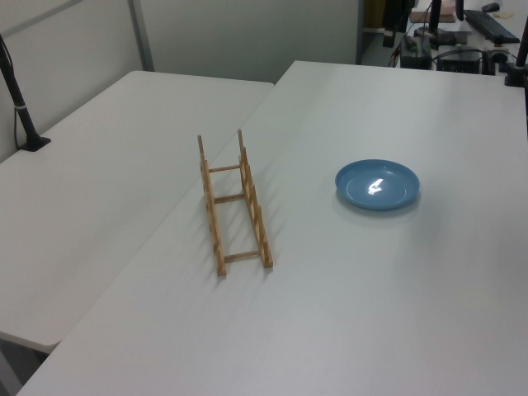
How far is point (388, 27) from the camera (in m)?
0.98
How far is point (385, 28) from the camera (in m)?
0.98
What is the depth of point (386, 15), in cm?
96.9
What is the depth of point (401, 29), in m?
1.09
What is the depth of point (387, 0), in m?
0.96
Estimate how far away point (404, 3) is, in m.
0.99
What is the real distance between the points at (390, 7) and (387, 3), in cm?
0.9
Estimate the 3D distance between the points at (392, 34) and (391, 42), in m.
0.02
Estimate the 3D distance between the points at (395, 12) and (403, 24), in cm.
12.9
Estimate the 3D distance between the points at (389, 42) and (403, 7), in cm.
7.0
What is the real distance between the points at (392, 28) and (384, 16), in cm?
2.8
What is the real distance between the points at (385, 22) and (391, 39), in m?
0.04
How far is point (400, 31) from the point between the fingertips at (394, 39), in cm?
4.3
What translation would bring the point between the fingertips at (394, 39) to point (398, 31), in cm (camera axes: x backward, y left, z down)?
-3.1, -1.5, -2.6
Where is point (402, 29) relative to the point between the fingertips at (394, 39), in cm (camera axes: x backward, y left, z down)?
-2.4, -2.2, -2.9
